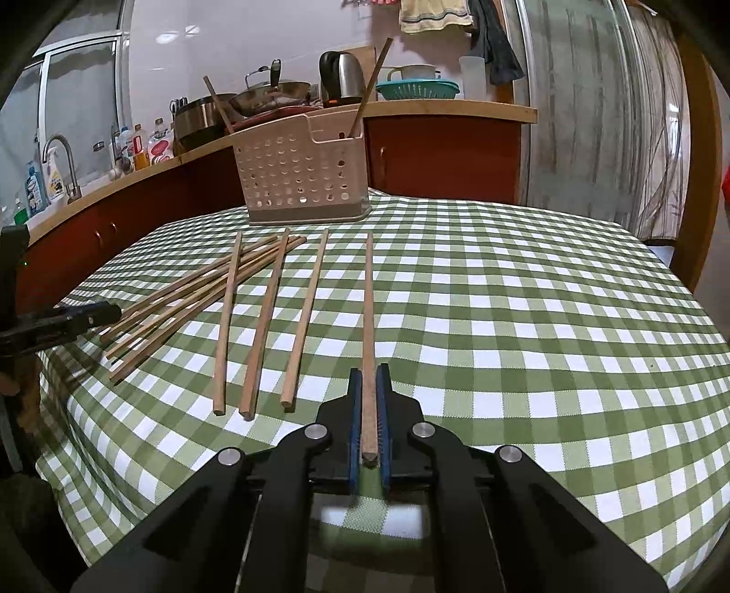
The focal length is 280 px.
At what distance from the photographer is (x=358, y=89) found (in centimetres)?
68.1

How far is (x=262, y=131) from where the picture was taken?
0.941 ft

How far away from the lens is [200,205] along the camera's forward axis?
86.2 cm

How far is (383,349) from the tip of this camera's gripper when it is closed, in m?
0.029

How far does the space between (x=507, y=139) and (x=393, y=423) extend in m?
0.681

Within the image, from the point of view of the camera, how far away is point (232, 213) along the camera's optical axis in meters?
0.475

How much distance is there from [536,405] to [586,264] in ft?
0.649

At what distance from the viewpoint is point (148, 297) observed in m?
0.229

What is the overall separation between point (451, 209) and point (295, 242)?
8.44 inches

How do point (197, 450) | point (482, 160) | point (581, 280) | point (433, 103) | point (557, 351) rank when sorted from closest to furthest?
point (197, 450) < point (557, 351) < point (581, 280) < point (433, 103) < point (482, 160)

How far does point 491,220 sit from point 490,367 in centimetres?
24.7

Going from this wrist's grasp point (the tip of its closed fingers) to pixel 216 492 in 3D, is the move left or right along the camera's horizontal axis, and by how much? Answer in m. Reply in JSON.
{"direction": "left", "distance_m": 0.036}

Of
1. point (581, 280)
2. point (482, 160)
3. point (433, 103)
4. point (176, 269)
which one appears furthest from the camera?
point (482, 160)

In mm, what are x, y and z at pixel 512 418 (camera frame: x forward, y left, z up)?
(107, -66, -51)

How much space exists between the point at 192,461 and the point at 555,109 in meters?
1.705

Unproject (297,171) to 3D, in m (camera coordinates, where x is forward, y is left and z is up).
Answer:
(0.315, 0.088, 0.171)

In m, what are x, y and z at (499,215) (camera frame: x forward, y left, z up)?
(0.331, -0.177, 0.123)

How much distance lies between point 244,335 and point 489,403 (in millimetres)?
152

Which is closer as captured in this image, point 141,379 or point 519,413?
point 519,413

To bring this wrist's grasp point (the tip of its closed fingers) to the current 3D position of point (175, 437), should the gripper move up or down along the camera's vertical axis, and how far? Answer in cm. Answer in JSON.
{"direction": "down", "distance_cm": 3.1}

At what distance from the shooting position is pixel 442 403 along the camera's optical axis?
0.397 feet

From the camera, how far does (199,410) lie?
125 mm

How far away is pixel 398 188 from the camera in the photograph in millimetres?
662

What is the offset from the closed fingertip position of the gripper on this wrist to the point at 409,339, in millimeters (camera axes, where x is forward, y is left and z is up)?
(29, -23, 18)

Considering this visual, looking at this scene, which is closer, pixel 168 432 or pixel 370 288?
pixel 168 432

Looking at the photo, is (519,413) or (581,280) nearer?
(519,413)

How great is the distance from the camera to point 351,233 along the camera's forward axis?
1.006ft
